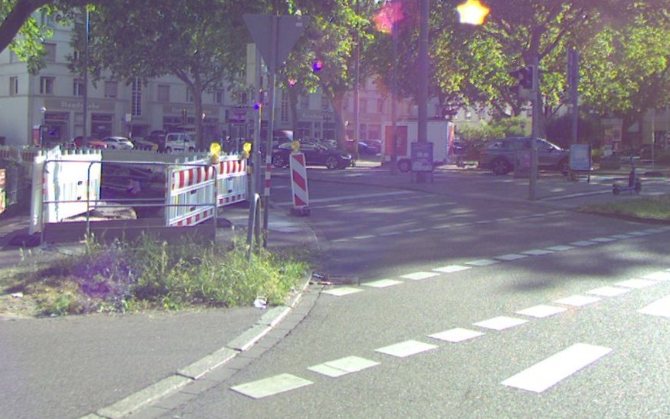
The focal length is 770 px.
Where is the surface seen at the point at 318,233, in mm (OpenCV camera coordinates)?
(-296, 355, 12276)

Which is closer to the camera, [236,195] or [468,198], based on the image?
[236,195]

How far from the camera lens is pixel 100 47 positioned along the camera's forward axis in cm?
5757

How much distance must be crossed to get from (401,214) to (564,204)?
15.7 feet

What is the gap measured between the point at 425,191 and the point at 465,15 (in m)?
21.0

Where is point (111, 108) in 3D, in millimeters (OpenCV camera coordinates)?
(-21686, -9273, 71932)

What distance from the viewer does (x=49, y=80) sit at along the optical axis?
2645 inches

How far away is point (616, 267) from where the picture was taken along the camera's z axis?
9827 millimetres

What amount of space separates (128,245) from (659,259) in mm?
6599

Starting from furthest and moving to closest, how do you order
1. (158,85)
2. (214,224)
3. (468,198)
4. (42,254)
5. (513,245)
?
(158,85), (468,198), (214,224), (513,245), (42,254)

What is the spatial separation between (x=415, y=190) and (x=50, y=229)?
13476 millimetres

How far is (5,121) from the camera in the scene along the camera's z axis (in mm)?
67887

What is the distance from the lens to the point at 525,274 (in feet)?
30.0

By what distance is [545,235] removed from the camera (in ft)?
41.9

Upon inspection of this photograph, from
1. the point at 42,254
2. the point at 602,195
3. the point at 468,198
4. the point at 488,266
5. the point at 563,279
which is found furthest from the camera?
the point at 602,195

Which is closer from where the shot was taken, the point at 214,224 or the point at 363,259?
the point at 363,259

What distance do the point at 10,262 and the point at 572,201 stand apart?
562 inches

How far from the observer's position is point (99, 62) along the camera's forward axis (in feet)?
189

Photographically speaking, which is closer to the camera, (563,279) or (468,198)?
(563,279)

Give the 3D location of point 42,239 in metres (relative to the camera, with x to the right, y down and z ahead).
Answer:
(-3.62, 0.38, 9.11)

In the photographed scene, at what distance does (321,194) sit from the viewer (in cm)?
2004

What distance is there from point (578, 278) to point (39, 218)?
261 inches

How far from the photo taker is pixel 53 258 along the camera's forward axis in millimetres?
7403
